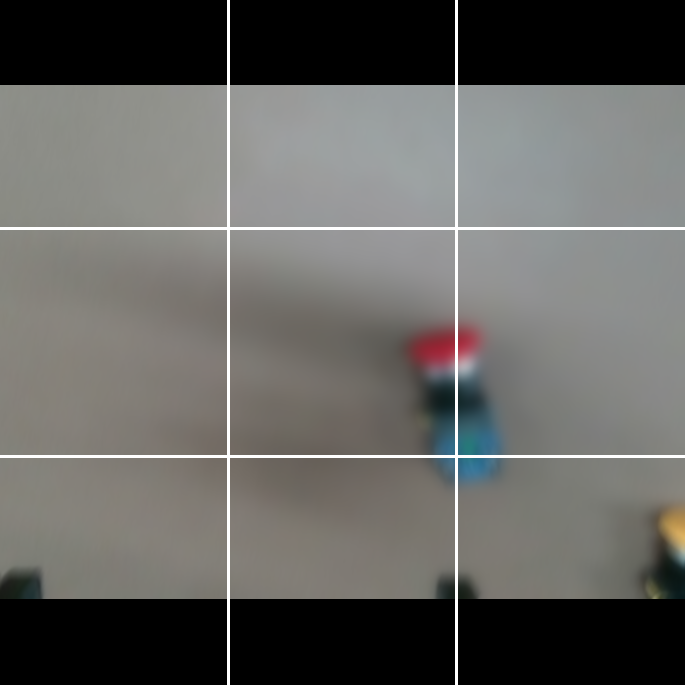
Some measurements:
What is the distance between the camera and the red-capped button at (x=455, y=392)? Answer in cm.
Close to 35.8 cm.
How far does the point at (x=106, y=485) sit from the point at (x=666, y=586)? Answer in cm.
Somewhere around 33.1 cm.
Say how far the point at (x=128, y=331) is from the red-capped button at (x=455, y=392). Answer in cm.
Somewhere around 18.9 cm.
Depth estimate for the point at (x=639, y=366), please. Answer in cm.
Looks like 37.9 cm.
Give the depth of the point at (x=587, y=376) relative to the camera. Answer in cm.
The point at (x=587, y=376) sits about 38.0 cm away.
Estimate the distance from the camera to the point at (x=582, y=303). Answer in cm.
37.3 cm.
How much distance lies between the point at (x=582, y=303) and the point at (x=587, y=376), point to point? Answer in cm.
I'd say 4.1 cm.
